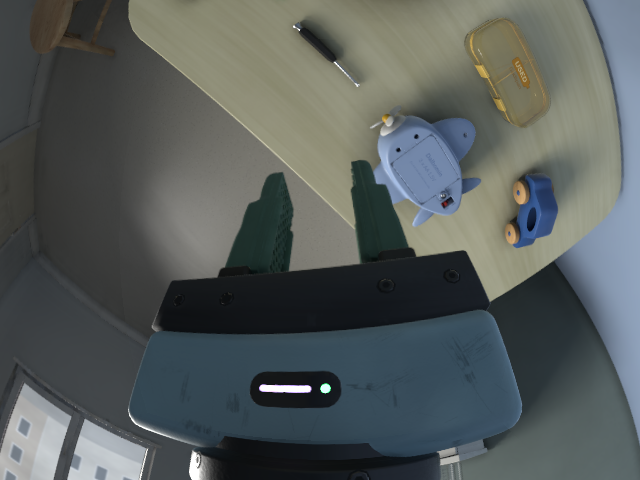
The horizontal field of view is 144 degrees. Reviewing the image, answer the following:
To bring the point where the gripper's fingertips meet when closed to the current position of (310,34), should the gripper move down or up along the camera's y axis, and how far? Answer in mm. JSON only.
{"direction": "up", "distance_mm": 171}

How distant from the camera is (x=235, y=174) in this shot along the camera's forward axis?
2.926 ft

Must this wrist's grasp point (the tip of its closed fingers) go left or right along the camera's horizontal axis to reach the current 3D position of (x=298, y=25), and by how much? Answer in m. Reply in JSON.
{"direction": "left", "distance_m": 0.022}

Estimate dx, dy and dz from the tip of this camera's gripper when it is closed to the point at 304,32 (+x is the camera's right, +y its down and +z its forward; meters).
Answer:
(-0.016, -0.173, 0.043)

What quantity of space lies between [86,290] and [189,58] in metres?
2.38

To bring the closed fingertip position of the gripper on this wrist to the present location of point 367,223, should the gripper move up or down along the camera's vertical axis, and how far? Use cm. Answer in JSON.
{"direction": "down", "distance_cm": 2.6}

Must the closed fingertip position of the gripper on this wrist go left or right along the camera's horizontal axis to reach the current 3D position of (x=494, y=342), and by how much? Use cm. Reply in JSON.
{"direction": "right", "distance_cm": 3.7}

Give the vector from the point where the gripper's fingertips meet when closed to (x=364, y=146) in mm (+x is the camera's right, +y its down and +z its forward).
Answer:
(51, -75, 127)

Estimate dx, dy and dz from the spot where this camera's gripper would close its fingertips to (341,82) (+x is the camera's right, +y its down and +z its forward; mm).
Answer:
(22, -134, 83)

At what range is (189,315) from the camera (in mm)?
64

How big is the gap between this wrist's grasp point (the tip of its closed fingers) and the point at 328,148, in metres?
0.15

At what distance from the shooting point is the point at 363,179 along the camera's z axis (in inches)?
4.74

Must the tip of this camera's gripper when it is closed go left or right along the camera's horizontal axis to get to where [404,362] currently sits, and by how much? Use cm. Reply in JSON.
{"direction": "right", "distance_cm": 1.7}

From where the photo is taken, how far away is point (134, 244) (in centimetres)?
114.2

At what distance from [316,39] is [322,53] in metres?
0.02

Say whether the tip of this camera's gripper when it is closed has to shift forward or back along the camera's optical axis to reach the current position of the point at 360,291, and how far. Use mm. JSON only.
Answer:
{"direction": "back", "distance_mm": 88}

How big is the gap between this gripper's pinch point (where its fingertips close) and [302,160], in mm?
156

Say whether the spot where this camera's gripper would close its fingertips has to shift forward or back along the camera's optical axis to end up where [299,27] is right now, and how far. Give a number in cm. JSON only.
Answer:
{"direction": "forward", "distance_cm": 4.1}

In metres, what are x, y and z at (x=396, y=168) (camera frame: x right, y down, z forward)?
(0.075, -0.070, 0.235)
